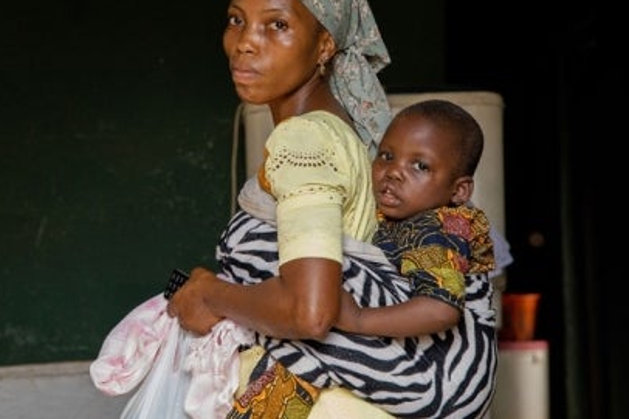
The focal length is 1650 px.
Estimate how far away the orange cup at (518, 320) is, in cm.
415.9
